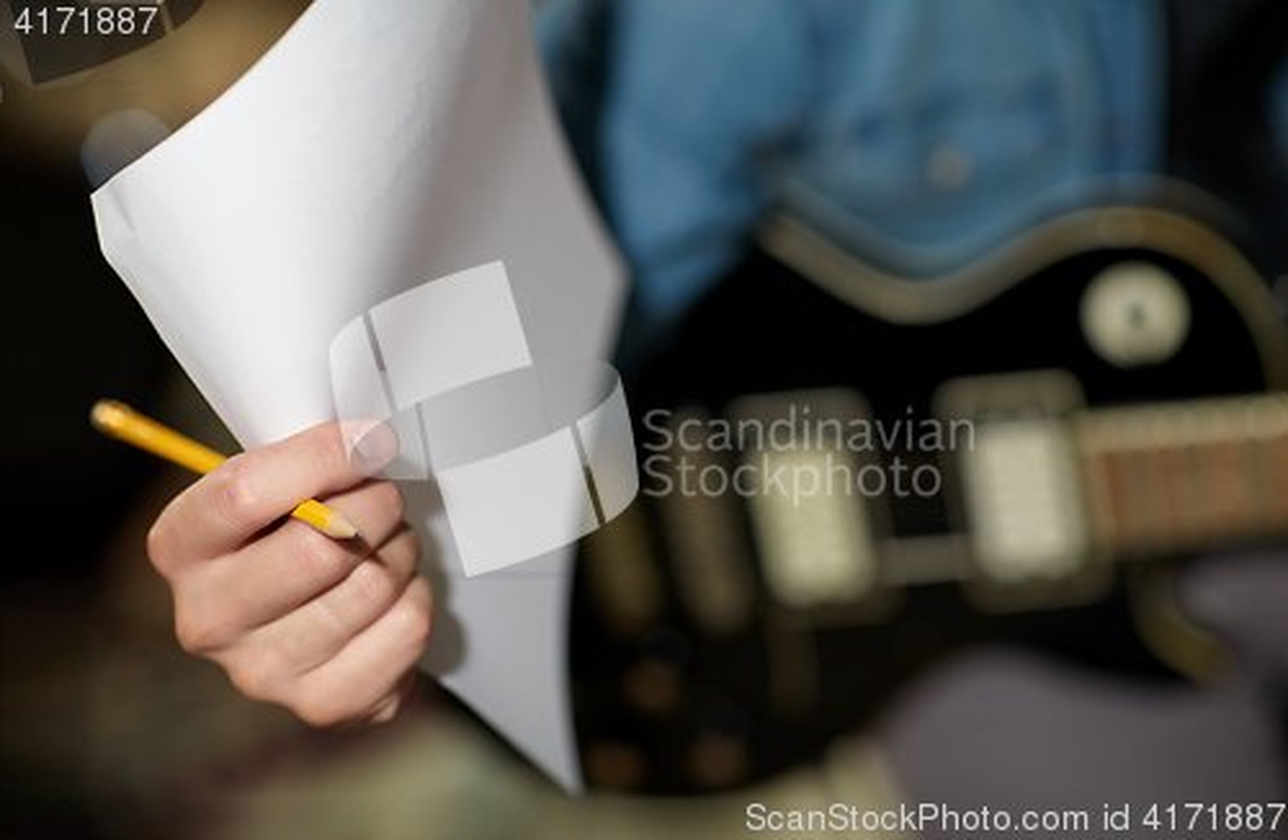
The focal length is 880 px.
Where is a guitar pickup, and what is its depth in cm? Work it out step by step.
Pixel: (1021, 493)
Edges: (1003, 377), (1039, 606)
Apparent span = sqrt((1039 - 1003)^2 + (606 - 377)^2) = 232 px
Physical span: about 8.8 cm
Depth = focal length * physical span / apparent span = 880 * 8.8 / 232 = 33.4 cm
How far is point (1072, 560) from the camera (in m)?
0.339
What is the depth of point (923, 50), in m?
0.364
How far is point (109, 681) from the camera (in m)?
0.459
